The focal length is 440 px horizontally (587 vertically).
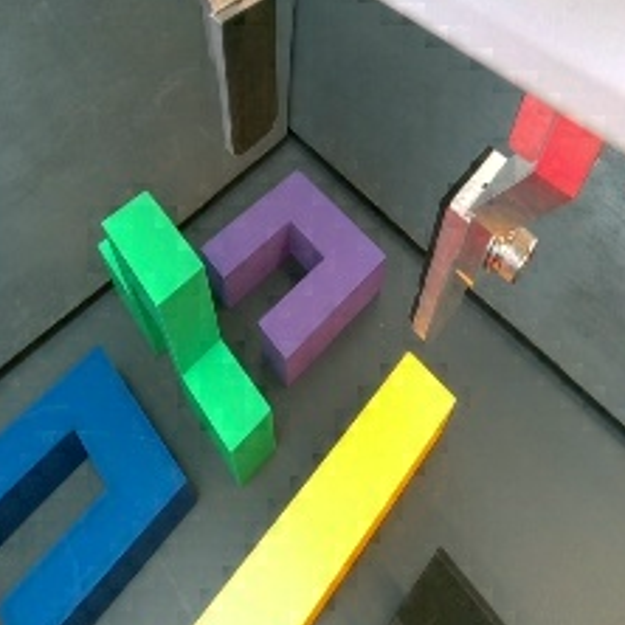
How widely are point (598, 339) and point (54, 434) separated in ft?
1.178

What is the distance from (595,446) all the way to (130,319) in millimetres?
340

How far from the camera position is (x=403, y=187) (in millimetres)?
372

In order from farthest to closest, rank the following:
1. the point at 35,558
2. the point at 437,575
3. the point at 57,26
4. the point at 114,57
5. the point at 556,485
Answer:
the point at 114,57 → the point at 57,26 → the point at 556,485 → the point at 35,558 → the point at 437,575

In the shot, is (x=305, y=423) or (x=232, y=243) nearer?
(x=305, y=423)

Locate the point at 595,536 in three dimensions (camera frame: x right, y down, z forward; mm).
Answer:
(174, 104, 275)

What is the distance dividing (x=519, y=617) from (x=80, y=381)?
0.939ft

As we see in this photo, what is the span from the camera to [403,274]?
36.2 cm

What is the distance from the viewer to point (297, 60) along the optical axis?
1.384 ft

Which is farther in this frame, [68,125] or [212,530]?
[68,125]

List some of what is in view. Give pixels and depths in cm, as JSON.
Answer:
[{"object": "green block", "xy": [187, 316], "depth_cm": 24.4}]

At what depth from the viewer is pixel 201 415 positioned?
276 mm

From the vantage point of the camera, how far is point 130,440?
0.265 meters

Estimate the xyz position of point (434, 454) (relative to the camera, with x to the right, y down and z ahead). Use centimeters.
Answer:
(8.1, 7.1, 29.6)

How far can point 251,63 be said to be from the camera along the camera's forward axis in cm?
13.9

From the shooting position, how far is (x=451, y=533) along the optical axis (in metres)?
0.274

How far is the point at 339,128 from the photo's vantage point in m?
0.401

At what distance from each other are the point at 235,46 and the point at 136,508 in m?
0.200
